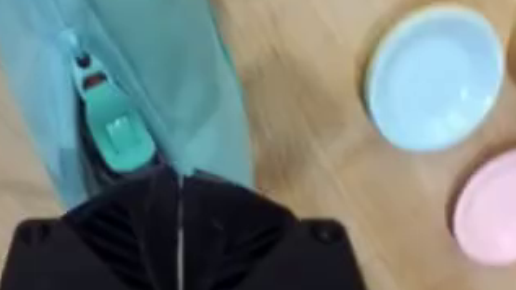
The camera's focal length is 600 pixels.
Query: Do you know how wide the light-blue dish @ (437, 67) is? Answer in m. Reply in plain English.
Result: A grasp on the light-blue dish @ (437, 67) requires a jaw opening of about 0.079 m.
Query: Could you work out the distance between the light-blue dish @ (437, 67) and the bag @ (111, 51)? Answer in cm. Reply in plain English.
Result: Between the light-blue dish @ (437, 67) and the bag @ (111, 51), the distance is 20.2 cm.
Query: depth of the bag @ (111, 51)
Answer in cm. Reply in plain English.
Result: The distance between the lens and the bag @ (111, 51) is 20.7 cm.
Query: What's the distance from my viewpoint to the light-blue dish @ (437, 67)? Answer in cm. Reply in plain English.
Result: The z-distance from the camera to the light-blue dish @ (437, 67) is 32.4 cm.
